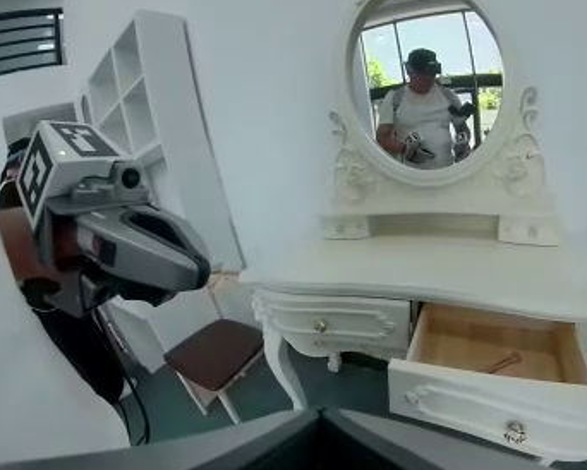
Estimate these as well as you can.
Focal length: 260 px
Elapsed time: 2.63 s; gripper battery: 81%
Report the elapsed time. 2.63 s
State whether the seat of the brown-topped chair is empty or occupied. Empty
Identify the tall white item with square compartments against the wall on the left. It is a white shelving unit.
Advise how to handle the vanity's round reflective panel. Gently, without knocking or smudging the glass
Estimate depth: point (198,337). Round it. Don't use digits. forty-five inches
